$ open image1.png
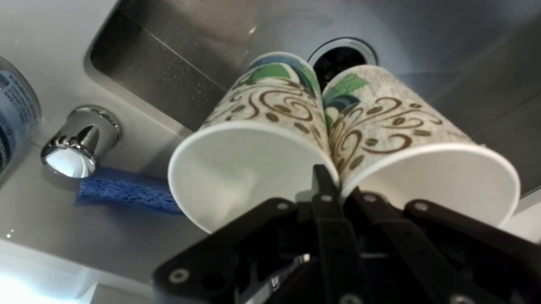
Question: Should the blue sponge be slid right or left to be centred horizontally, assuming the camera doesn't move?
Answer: Right

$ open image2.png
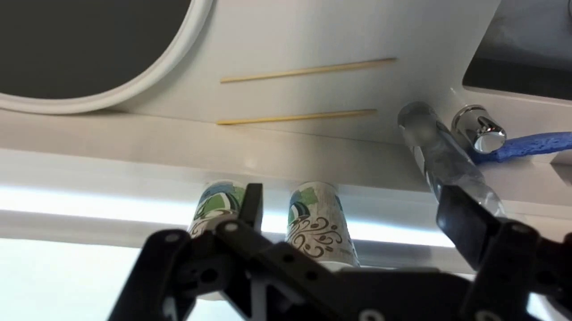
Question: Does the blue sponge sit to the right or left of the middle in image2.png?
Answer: Right

